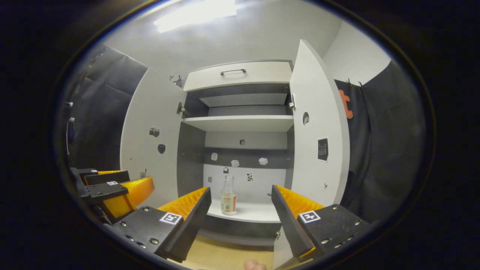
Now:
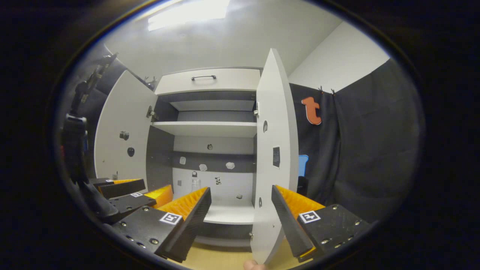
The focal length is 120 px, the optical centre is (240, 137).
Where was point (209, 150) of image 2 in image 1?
[242, 146]
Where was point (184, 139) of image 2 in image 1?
[216, 135]
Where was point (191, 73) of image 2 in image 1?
[219, 68]
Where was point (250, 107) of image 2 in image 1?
[282, 100]
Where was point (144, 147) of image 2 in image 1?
[175, 144]
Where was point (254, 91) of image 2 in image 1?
[287, 83]
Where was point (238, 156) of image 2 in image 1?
[271, 151]
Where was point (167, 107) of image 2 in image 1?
[197, 103]
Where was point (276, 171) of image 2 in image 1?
[323, 165]
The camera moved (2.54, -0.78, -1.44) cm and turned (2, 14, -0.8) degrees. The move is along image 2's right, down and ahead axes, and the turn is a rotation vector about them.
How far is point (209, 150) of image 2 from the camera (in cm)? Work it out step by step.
Match in image 1: (242, 146)
Lens distortion: small
Without the rotation = (242, 146) rotated by (-2, -14, 0.8) degrees = (212, 150)
Disparity in x = 212 − 209 = 3 px, too small to triangulate
Depth ≈ 71.7 cm
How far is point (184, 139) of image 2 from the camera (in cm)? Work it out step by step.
Match in image 1: (216, 135)
Lens distortion: small
Without the rotation = (216, 135) rotated by (-2, -14, 0.8) degrees = (183, 139)
Disparity in x = 183 − 184 = -1 px, too small to triangulate
Depth ≈ 71.3 cm
